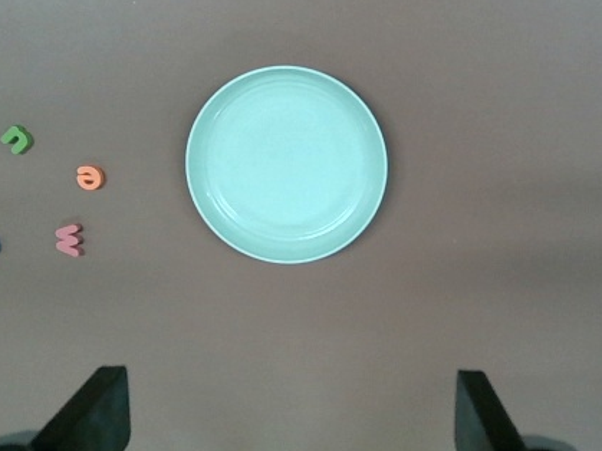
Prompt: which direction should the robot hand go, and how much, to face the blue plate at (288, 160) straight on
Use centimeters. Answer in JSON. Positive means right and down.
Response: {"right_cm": -3.2, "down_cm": -3.3}

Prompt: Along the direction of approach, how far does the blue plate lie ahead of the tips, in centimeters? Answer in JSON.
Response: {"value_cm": 40.6}

